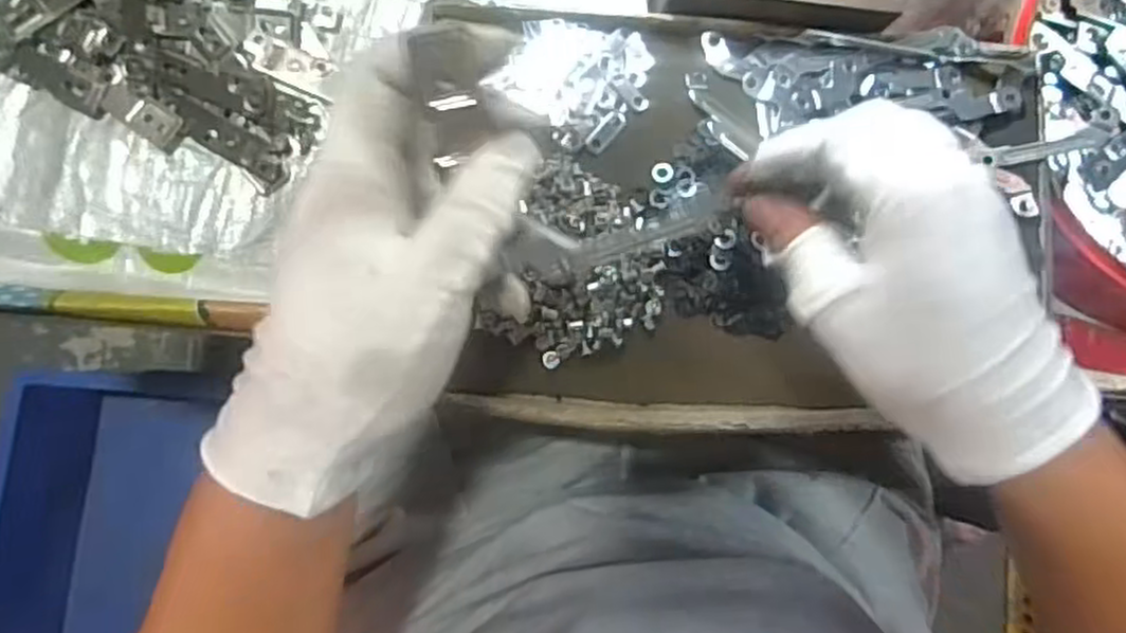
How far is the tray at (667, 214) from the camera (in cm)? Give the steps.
Opposite edges: (412, 83), (1036, 132)
Real size: about 29.7 cm
Apparent size = sqrt((1036 - 412)^2 + (132 - 83)^2) = 626 px
Focal length: about 780 px
Distance from the camera = focal length * real size / apparent size = 780 * 29.7 / 626 = 37.0 cm
